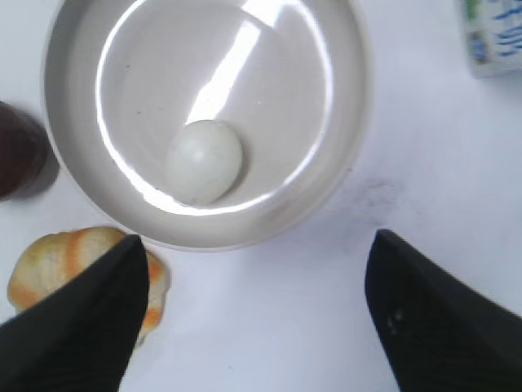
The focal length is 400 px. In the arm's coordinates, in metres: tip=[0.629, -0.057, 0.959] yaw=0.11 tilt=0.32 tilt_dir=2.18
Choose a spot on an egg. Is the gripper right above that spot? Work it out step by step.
Egg: pixel (206, 162)
Where the gripper would land: (289, 186)
Gap right in the image ~ -0.052 m
Gap up in the image ~ 0.017 m
Image right, in the arm's axes = (cos(yaw), sin(yaw)) = (cos(0.11), sin(0.11)) = (0.994, 0.110)
Image up, in the arm's axes = (-sin(yaw), cos(yaw)) = (-0.110, 0.994)
Move = gap right * image right + gap up * image up = -0.052 * (0.994, 0.110) + 0.017 * (-0.110, 0.994) = (-0.054, 0.011) m
New position = tip + move = (0.629, -0.057) + (-0.054, 0.011) = (0.575, -0.046) m
Length of the move = sqrt((-0.054)**2 + 0.011**2) = 0.055 m
Lined up (within 0.02 m)? 0.055 >= 0.02, so no
